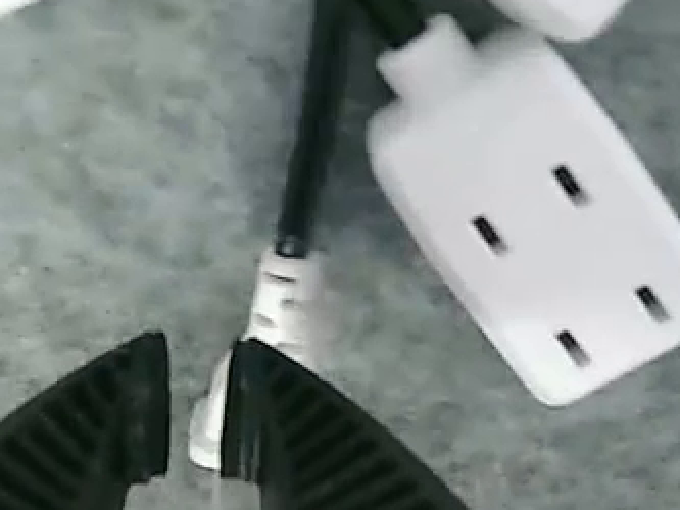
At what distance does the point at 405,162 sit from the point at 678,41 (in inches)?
1.79

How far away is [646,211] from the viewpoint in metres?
0.127

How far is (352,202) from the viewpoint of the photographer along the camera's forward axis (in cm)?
14.6

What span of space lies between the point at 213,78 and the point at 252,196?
0.066ft

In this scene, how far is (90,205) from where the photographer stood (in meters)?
0.142

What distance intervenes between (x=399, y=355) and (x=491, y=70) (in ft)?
0.188

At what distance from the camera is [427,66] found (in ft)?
0.403

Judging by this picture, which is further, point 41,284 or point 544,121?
point 41,284

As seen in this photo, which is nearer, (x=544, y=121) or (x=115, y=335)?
(x=544, y=121)

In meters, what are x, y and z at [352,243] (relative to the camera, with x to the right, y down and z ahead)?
(0.002, -0.002, 0.149)

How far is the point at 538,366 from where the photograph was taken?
137 mm

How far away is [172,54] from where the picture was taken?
13.2 centimetres

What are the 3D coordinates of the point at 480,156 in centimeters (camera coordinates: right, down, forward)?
(1.8, -1.3, 12.4)

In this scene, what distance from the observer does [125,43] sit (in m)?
0.130

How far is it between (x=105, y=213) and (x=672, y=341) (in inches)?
3.38

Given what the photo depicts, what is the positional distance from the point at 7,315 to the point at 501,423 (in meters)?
0.088

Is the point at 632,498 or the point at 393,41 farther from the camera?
the point at 632,498

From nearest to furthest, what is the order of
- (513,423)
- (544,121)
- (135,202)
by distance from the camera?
(544,121), (135,202), (513,423)

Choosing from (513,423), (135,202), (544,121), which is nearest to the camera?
(544,121)

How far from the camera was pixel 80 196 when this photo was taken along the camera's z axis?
0.463 feet

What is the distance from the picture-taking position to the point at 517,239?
0.128 metres

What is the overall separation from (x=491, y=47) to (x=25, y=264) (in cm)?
8.0

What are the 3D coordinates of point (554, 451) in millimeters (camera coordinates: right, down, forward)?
(38, 35, 173)
